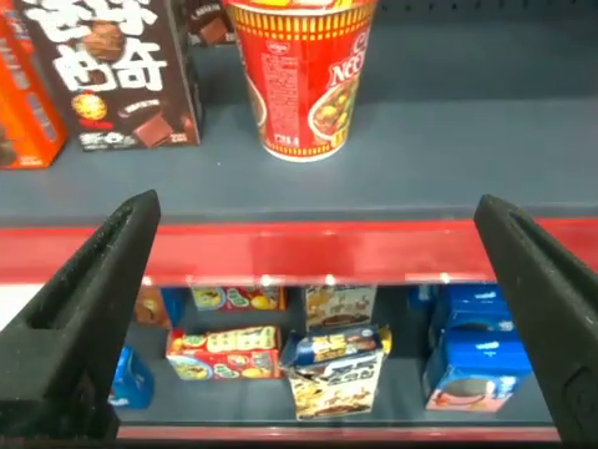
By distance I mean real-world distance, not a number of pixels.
distance from point column 364, row 146 to point column 460, row 347 is roughly 32.0 cm
Relative to the camera, point column 502, row 408 sits at a depth of 58.7 cm.
Between point column 460, row 347 and point column 206, row 280, the one closer to the camera is point column 206, row 280.
The actual distance between point column 502, row 408 and point column 572, row 222 is close to 43.7 cm.
The depth of point column 583, row 231 is 25.5 cm.
Point column 364, row 146 is at a depth of 30.1 cm.
The camera sees point column 572, row 222 at a depth of 25.6 cm.
